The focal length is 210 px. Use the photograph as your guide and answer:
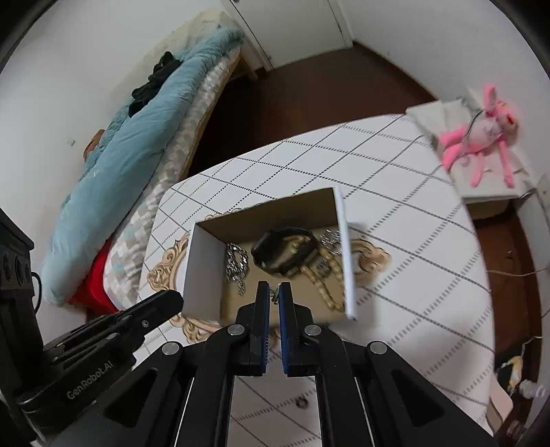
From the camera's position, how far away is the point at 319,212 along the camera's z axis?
0.221 m

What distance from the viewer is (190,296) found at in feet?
0.719

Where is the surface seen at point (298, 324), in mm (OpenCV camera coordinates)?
(10, 38, 83)

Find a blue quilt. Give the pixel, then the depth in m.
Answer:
(131, 158), 0.438 m

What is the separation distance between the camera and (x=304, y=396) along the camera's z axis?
0.175m

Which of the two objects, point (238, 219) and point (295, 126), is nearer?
point (238, 219)

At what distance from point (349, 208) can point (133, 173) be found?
20.09 inches

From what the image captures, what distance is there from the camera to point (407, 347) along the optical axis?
0.512 feet

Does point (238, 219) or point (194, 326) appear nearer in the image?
point (238, 219)

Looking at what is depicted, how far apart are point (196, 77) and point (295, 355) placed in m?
1.114

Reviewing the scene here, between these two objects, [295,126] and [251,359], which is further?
[295,126]

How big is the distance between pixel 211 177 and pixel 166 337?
1.004 ft

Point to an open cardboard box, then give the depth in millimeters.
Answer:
[201, 261], 248 millimeters

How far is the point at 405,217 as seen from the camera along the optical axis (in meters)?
0.211

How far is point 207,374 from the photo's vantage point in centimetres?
5.2

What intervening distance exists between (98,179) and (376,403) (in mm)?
622

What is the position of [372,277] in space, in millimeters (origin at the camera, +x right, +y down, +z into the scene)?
(104, 46, 204)

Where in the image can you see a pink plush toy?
(481, 134)

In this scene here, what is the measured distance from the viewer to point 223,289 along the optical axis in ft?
0.899

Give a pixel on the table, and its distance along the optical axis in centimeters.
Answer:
[413,241], 19.8 centimeters

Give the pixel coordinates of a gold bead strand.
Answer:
[322, 287]

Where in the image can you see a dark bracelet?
(284, 249)

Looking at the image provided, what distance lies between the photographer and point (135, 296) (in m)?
0.388
